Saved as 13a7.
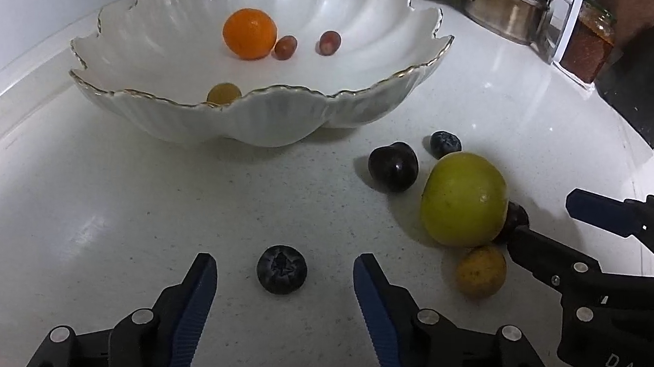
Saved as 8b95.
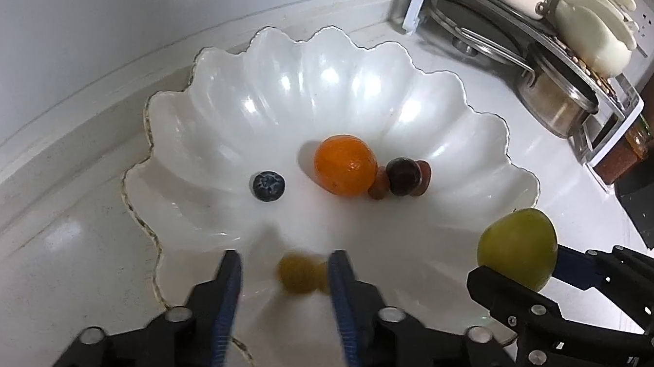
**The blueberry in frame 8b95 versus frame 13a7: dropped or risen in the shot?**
risen

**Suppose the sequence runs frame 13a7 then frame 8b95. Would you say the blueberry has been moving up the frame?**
yes

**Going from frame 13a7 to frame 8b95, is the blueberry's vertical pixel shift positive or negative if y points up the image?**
positive

